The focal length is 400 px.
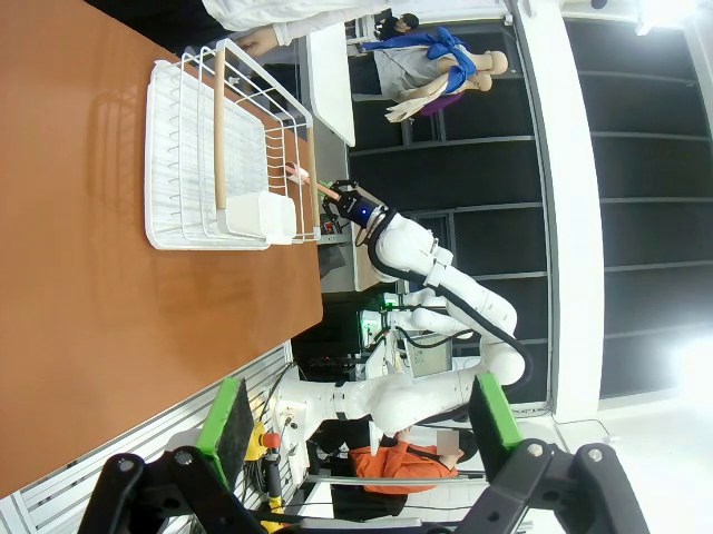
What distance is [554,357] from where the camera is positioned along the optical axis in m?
4.023

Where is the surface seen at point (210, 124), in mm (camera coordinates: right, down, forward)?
(-282, -288, 709)

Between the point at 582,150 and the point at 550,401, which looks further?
the point at 550,401

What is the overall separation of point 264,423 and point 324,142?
57.34 inches

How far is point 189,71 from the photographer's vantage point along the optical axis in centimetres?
63.5

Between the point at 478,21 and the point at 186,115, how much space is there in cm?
442.5

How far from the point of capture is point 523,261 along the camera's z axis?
4123 mm

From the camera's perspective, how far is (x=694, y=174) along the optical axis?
133.04 inches

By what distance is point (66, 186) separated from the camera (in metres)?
0.379

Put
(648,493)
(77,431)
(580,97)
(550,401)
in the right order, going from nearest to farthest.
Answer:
(77,431), (648,493), (580,97), (550,401)

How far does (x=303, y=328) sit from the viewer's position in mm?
1146

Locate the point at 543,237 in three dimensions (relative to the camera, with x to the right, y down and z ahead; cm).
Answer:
(201.7, -38.3, 403.8)

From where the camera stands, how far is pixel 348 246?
236.0 cm

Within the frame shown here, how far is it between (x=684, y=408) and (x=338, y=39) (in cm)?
482.0

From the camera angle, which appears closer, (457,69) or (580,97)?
(457,69)

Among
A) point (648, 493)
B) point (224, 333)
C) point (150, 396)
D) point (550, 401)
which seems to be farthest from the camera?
point (550, 401)

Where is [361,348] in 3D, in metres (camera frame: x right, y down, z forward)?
(0.028, 0.394, 2.074)

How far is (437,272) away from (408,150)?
3.577 metres

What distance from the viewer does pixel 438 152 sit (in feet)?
13.731

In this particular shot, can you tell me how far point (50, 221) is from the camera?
14.01 inches

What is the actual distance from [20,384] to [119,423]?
164mm

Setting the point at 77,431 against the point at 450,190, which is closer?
the point at 77,431

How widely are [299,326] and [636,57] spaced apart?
192.27 inches
